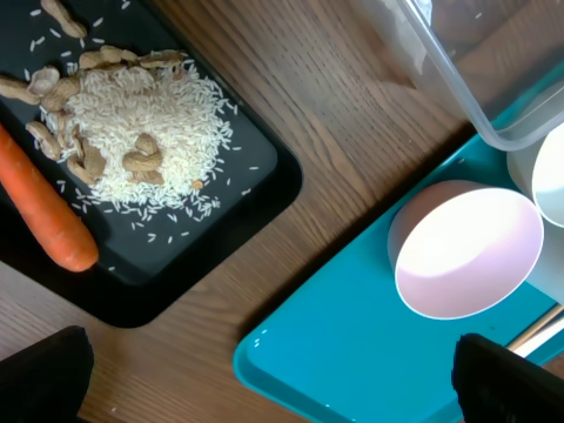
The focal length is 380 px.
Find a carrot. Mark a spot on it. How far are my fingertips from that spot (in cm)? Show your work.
Where the fingertips would meet: pixel (271, 348), depth ≈ 9.5 cm
Carrot: pixel (24, 178), depth ≈ 24.5 cm
Forward = object depth - fingertip depth = 24.5 - 9.5 = 15.0 cm
Right of the fingertips ≈ -16.1 cm
Down from the fingertips ≈ -5.6 cm
Straight-line distance = sqrt(forward^2 + right^2 + down^2) = sqrt(15.0^2 + (-16.1)^2 + (-5.6)^2) = 22.7 cm
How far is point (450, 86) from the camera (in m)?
0.179
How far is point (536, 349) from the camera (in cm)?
42.8
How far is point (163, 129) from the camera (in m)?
0.249
